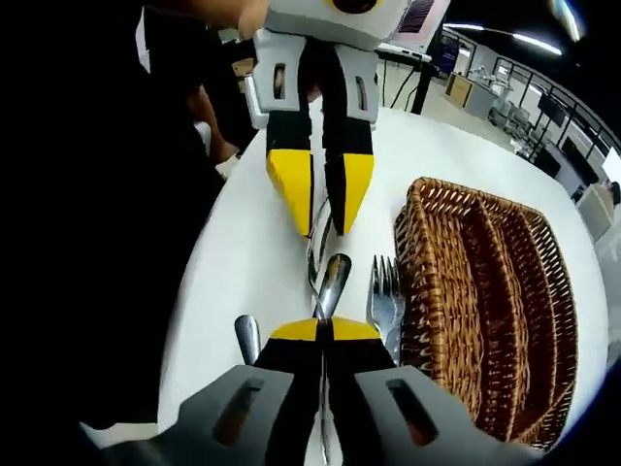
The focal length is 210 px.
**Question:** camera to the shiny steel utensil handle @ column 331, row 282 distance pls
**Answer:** About 16 centimetres

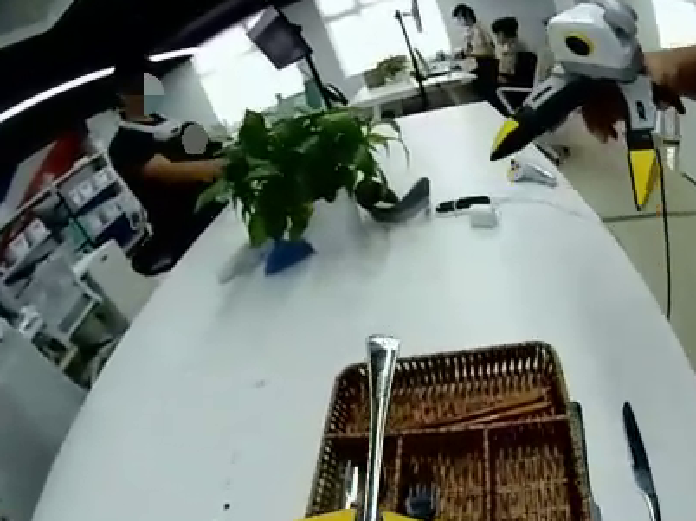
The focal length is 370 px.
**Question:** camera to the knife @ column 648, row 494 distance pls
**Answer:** About 20 centimetres

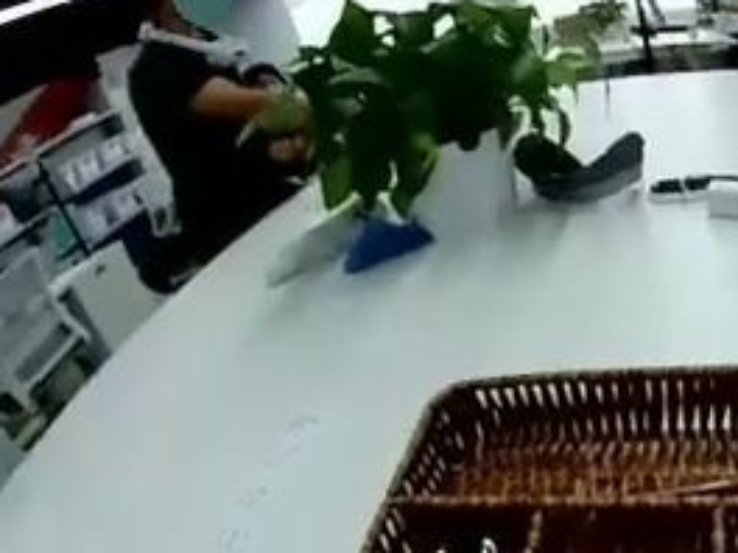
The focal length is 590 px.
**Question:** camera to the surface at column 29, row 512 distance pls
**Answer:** About 62 centimetres

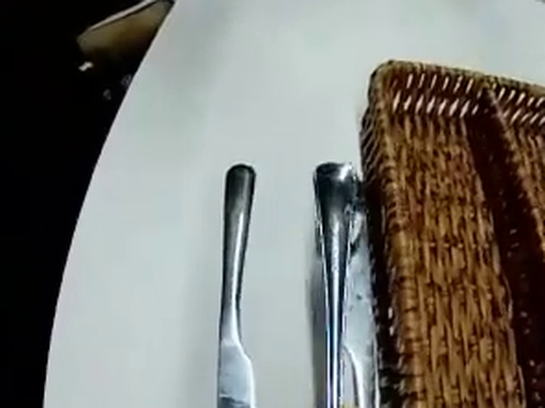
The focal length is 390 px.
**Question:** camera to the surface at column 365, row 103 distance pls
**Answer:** About 30 centimetres

